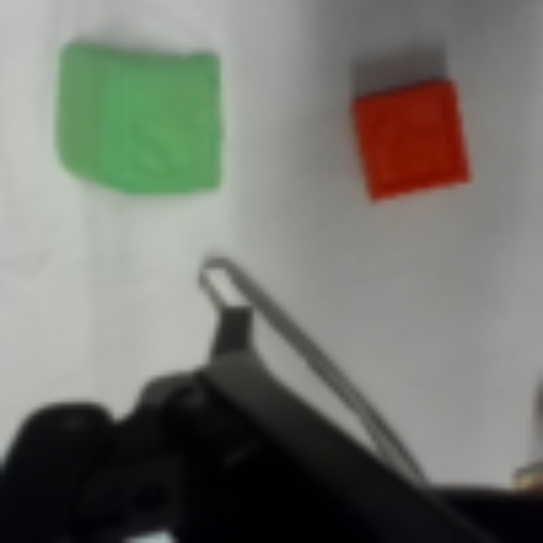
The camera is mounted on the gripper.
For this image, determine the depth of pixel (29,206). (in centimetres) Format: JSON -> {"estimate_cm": 43.9}
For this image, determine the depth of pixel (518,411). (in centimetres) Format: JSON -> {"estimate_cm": 44.9}
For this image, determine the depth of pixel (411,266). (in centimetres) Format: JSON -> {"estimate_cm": 42.7}
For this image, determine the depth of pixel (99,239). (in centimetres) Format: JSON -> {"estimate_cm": 44.1}
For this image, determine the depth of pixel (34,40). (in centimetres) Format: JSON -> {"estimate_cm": 40.6}
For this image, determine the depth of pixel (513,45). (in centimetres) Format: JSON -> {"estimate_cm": 38.1}
